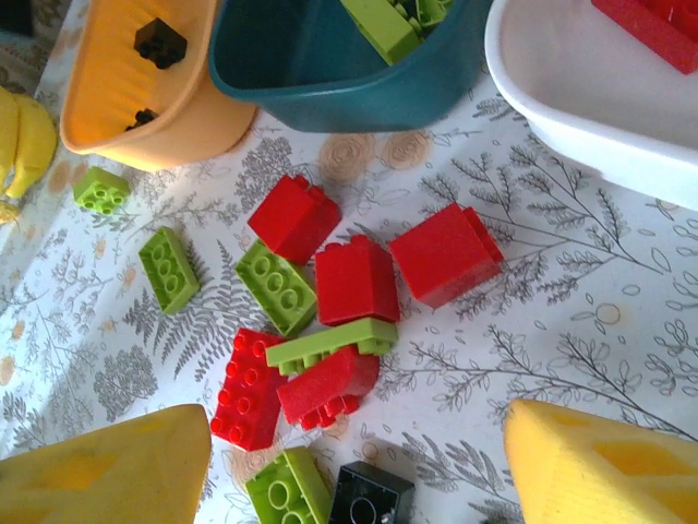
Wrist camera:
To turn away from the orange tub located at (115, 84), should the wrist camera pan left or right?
right
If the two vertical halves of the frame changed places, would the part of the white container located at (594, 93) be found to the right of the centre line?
no
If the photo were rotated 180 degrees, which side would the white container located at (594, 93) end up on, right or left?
left
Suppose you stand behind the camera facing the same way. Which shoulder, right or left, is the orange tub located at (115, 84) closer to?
left
